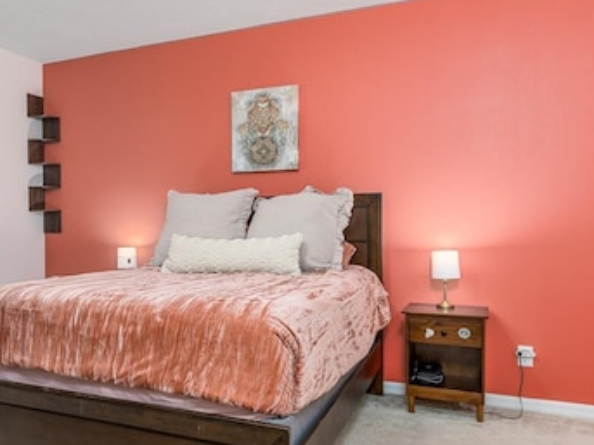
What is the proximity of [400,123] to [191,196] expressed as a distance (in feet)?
4.60

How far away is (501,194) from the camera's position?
11.6 ft

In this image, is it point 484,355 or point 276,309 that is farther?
point 484,355

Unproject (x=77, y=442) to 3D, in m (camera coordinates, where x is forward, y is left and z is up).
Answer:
(1.92, 0.79, -0.80)

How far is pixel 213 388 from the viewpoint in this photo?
1.80 metres

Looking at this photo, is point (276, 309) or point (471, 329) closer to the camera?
point (276, 309)

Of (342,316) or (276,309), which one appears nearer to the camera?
(276,309)

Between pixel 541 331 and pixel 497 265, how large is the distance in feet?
1.40

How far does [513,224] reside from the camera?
3.52 metres

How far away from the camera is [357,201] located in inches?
146

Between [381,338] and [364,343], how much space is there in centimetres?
82

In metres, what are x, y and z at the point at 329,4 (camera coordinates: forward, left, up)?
(3.62, -0.18, 1.37)

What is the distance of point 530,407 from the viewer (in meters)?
3.49

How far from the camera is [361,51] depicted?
147 inches

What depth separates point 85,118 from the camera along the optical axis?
4.37m

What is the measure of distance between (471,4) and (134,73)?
2.37 m

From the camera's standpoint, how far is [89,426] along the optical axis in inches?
74.9

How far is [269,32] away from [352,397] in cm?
246

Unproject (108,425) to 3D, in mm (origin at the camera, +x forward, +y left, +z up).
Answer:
(1880, 662, -712)

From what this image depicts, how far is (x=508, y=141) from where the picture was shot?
3.51 m

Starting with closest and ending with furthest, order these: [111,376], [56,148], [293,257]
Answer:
[111,376], [293,257], [56,148]

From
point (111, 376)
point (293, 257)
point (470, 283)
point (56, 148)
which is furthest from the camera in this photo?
point (56, 148)

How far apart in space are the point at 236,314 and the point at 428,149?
2.15 metres
